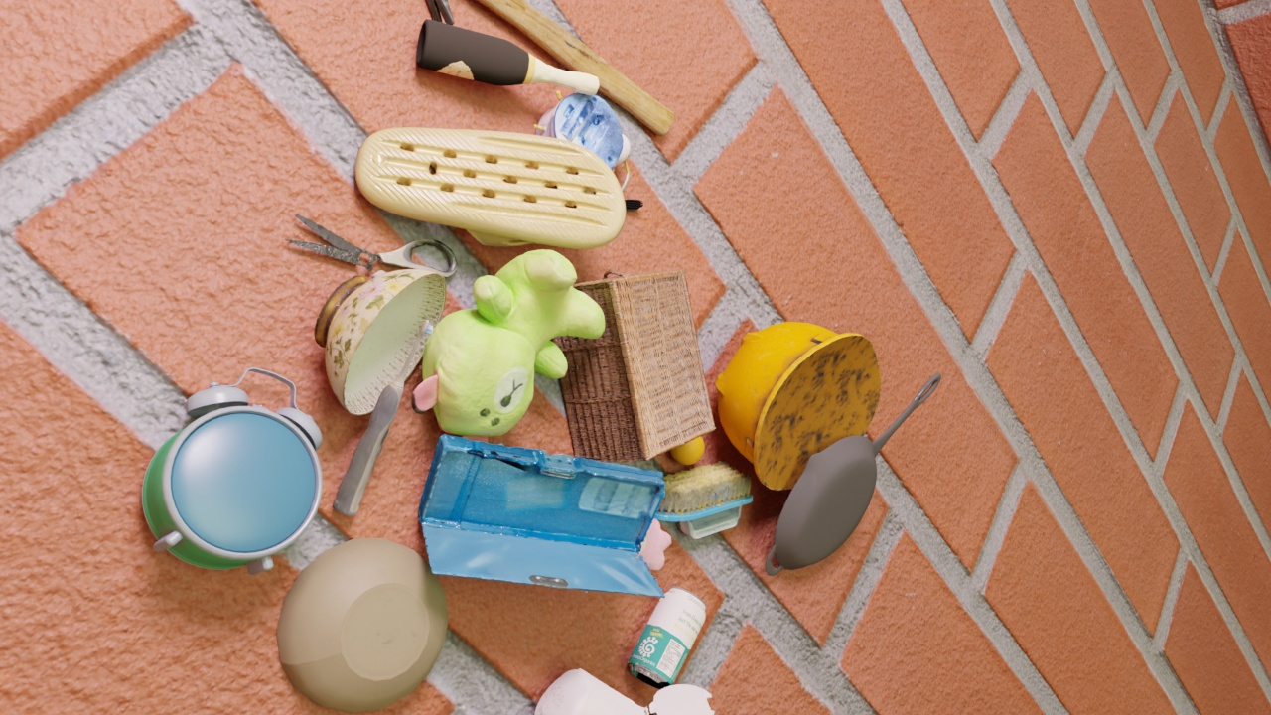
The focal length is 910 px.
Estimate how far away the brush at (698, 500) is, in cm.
104.4
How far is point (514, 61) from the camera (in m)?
0.891
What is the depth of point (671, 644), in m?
0.973
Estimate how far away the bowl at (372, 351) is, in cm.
79.5
